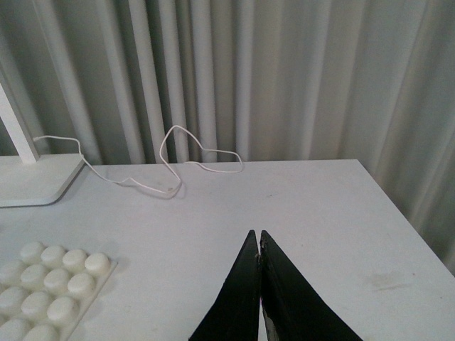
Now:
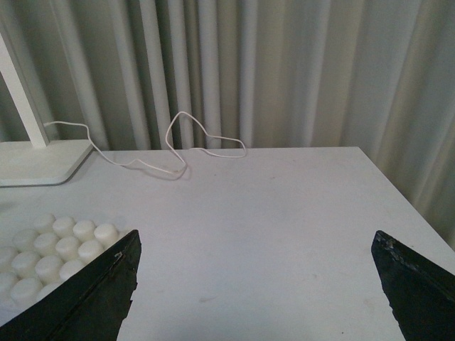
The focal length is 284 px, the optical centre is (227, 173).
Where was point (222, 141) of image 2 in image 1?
[217, 154]
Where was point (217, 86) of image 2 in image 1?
[213, 99]
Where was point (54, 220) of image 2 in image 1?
[43, 249]
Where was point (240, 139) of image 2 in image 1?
[236, 151]
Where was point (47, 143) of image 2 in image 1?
[37, 159]
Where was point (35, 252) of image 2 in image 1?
[23, 287]
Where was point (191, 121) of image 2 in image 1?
[186, 134]
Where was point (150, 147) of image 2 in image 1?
[144, 159]
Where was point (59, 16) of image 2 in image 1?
[47, 29]
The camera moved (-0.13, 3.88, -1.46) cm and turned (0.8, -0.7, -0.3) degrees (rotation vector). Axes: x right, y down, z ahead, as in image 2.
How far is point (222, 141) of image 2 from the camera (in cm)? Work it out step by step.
Same point in image 1: (217, 154)
Lens distortion: small
Corrected for the turn = (217, 154) rotated by (-0.8, 0.7, 0.3) degrees = (221, 158)
Shift in y = 158 - 141 = 17 px
Pixels from centre = 158 - 173 = -15 px
Depth = (focal length * move down - pixels from centre * move ahead) / shift = (284 * 3.88 - (-15) * (-1.46)) / 17 = (1101.92 - 21.9) / 17 = 1080.02 / 17 = 63.5 cm
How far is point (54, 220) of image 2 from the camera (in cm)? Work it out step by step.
Same point in image 1: (43, 249)
Lens distortion: small
Corrected for the turn = (43, 249) rotated by (-0.8, 0.7, 0.3) degrees = (47, 252)
Shift in y = 252 - 220 = 32 px
Pixels from centre = 252 - 173 = 79 px
Depth = (focal length * move down - pixels from centre * move ahead) / shift = (284 * 3.88 - 79 * (-1.46)) / 32 = (1101.92 - (-115.34)) / 32 = 1217.26 / 32 = 38.0 cm
